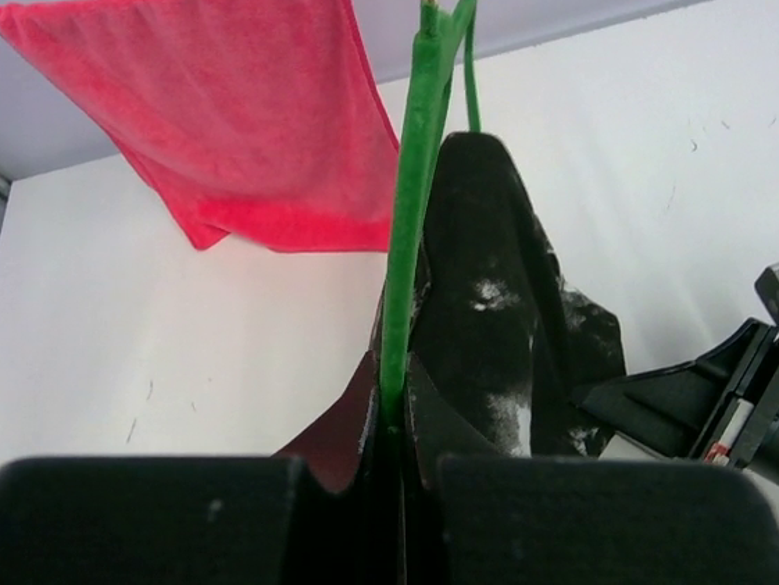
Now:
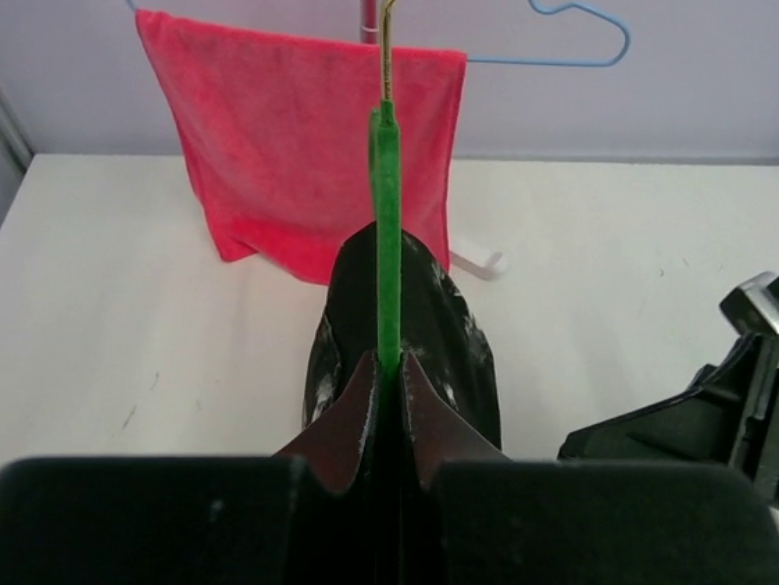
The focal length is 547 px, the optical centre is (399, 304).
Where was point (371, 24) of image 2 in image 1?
out of view
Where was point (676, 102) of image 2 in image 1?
out of view
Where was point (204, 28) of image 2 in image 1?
[55, 8]
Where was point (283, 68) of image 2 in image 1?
[153, 30]
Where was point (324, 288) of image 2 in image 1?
[303, 255]
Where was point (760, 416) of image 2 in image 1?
moved
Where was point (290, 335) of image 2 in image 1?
[275, 314]
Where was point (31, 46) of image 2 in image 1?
out of view
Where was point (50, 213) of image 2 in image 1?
[34, 238]
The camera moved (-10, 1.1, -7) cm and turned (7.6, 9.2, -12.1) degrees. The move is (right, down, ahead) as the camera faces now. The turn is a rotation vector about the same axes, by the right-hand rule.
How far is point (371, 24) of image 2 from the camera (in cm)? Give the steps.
Same point in image 1: out of view, so can't triangulate
Depth by eye: about 47.3 cm
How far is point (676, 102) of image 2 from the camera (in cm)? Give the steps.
Same point in image 1: out of view, so can't triangulate
Depth by eye: about 73.9 cm
